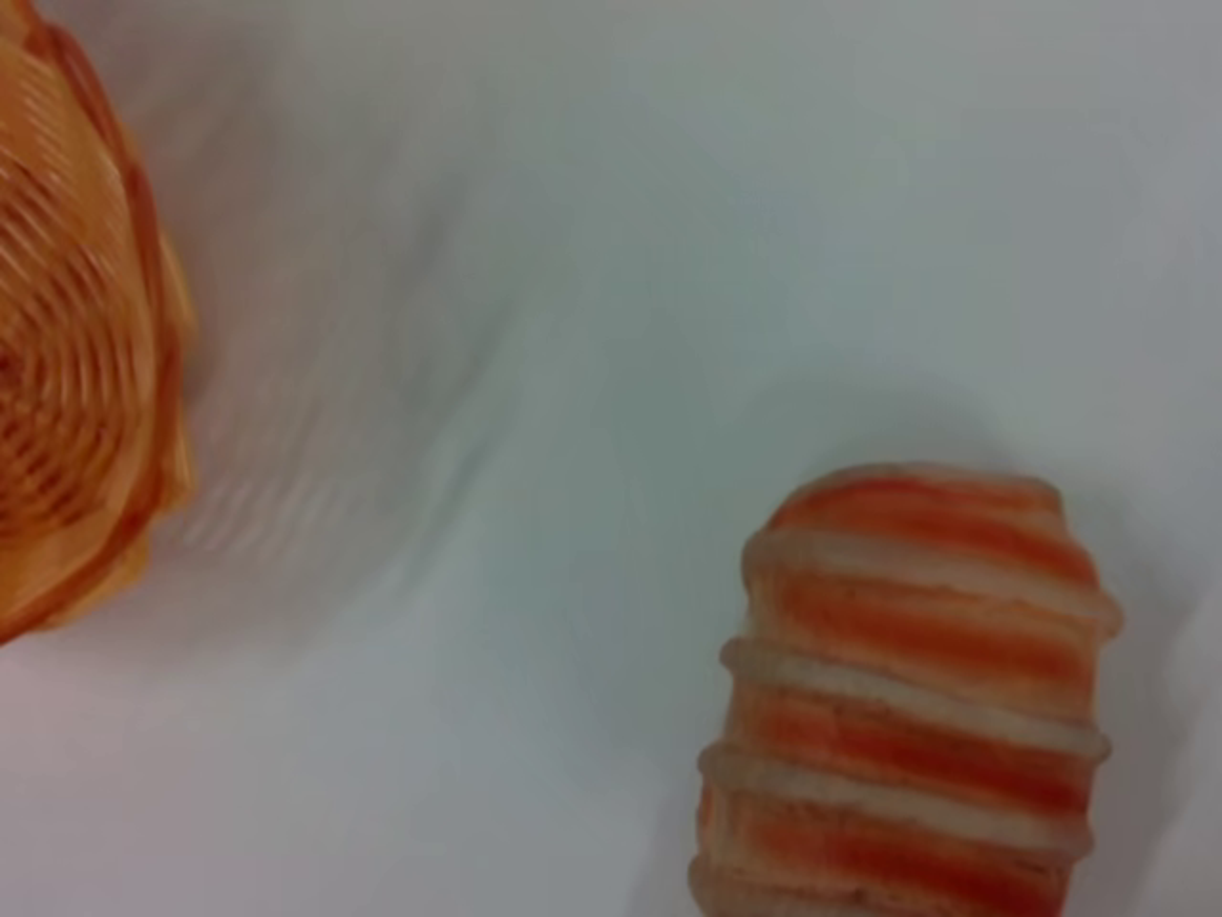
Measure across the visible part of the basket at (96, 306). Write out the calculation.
True span ≈ 9.0 cm
Edge pixels: (96, 77), (96, 600)
Span in the image = 600 − 77 = 523 px
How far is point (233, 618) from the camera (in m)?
0.231
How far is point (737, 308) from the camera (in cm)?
22.7
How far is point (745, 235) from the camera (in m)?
0.229
